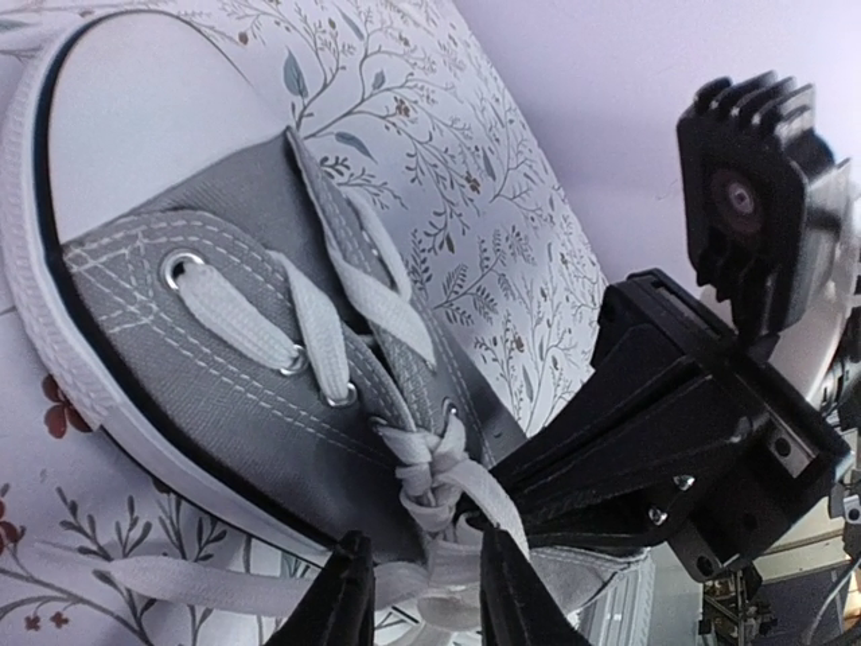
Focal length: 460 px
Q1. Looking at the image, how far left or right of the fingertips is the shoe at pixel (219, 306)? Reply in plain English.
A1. Roughly 4.1 centimeters left for the shoe.

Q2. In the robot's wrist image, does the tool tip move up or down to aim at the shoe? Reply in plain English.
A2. That's a move up.

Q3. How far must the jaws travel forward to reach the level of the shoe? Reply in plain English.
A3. Close to 1.5 centimeters.

